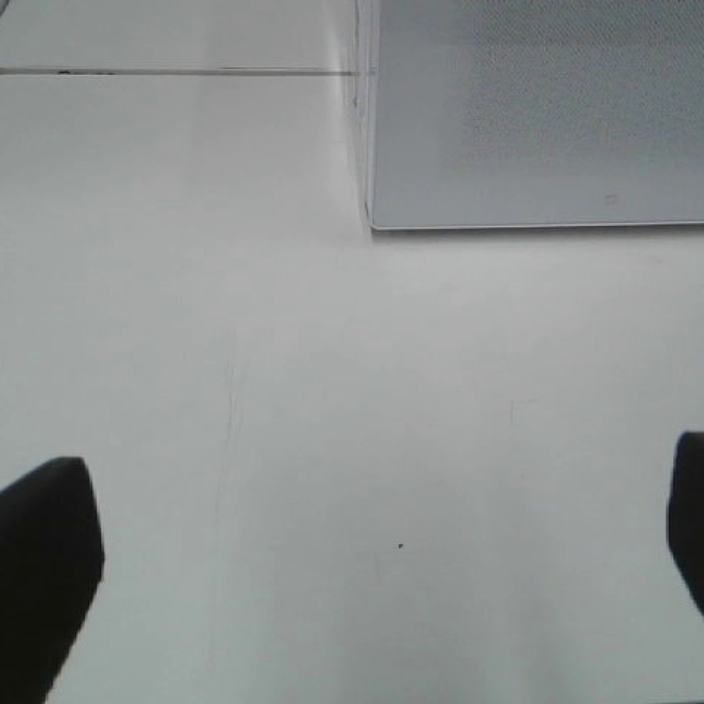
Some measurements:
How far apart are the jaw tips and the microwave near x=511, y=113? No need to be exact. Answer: 39 centimeters
